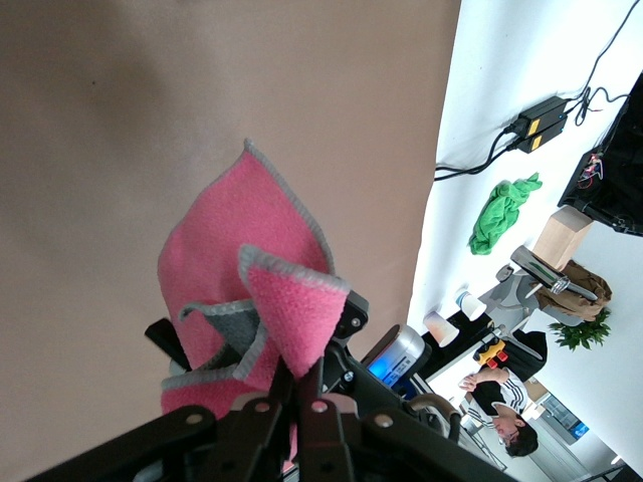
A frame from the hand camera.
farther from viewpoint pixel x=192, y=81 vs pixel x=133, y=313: pixel x=133, y=313
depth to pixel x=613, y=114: 99.8 centimeters
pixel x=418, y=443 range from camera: 10.0 centimeters
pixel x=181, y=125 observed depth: 39.3 centimeters
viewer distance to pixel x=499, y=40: 58.1 centimeters
